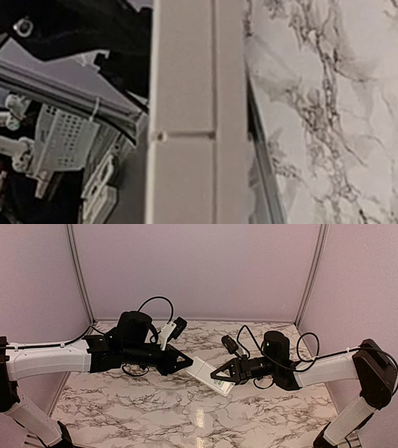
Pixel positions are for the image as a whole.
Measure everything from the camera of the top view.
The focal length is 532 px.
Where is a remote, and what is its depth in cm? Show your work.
Pixel: (195, 173)
Edges: (145, 200), (248, 200)
Apparent span = 248 - 145 = 103 px
True span: about 1.5 cm
Distance = focal length * true span / apparent span = 532 * 1.5 / 103 = 7.7 cm
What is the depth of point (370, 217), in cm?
31.8
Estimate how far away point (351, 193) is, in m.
0.34
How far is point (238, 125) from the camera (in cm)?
8.0
